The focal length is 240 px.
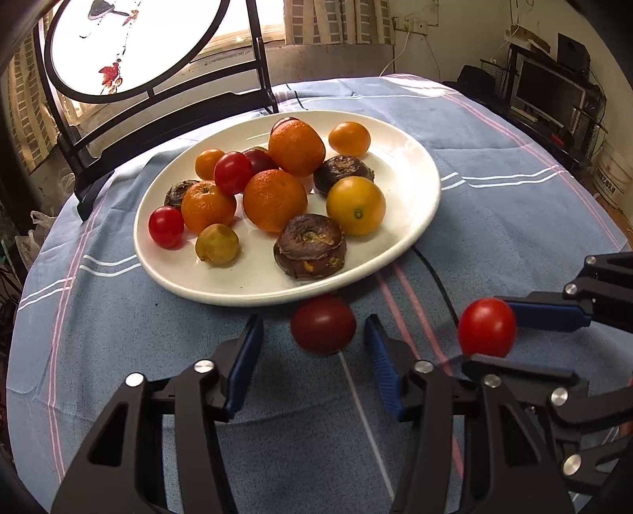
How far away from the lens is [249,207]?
0.147m

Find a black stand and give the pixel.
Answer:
(178, 118)

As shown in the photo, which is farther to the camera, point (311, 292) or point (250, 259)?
point (250, 259)

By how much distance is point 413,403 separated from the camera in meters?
0.062

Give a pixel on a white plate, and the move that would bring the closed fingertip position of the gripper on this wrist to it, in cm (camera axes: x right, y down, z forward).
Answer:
(419, 205), offset (7.0, -7.0, 1.5)

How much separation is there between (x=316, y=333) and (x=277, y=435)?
57mm

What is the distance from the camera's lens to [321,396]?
0.108 meters

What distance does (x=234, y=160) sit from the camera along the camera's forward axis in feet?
0.486

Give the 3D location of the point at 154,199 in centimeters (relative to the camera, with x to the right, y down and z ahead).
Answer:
(-14.5, -5.5, 18.4)

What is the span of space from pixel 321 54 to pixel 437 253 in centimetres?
104.5

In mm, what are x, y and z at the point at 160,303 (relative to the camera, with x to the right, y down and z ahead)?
(-108, 30, 146)

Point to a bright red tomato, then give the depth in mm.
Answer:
(487, 327), 78 mm

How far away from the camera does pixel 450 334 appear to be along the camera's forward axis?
0.391ft

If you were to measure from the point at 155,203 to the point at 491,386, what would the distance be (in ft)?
0.842

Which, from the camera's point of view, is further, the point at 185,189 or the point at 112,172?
the point at 112,172

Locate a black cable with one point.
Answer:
[435,277]

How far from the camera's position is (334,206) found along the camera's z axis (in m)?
0.140

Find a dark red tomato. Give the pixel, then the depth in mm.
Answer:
(323, 324), 108 mm

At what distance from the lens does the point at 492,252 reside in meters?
0.148

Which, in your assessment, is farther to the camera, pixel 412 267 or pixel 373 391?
pixel 412 267

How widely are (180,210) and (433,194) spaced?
0.188 metres

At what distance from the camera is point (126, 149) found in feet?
0.889

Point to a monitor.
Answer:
(550, 95)
